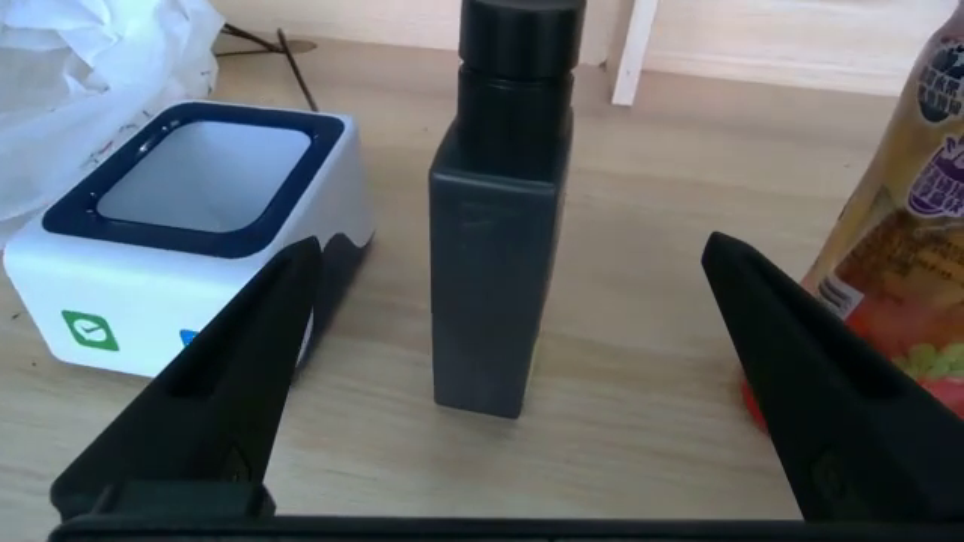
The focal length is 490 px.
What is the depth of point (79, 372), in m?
0.201
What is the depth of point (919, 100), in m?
0.124
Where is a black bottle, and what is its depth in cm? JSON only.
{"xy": [500, 166], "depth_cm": 12.4}
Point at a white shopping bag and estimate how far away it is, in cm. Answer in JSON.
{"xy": [106, 59], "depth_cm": 39.4}
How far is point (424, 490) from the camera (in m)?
0.172
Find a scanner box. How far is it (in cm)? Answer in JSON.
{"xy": [235, 178], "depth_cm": 19.9}
